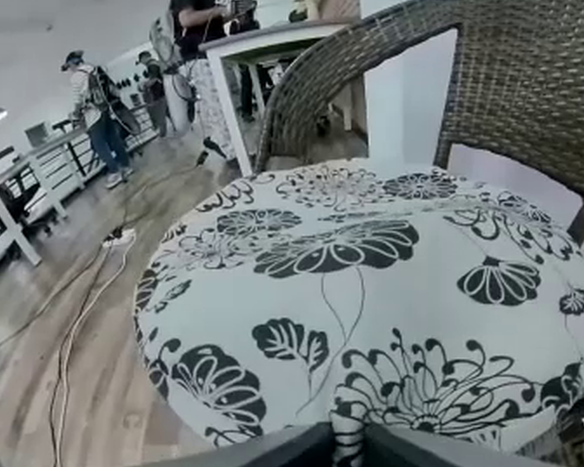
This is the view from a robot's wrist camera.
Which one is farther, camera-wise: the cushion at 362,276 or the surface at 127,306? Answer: the surface at 127,306
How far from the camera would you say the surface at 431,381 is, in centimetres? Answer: 10.4 centimetres
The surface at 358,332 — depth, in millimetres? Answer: 118 millimetres
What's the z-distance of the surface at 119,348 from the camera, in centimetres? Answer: 74.6 centimetres
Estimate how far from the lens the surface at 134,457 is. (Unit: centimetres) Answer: 44.6 centimetres
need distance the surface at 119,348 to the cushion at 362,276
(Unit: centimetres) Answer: 91.9 centimetres
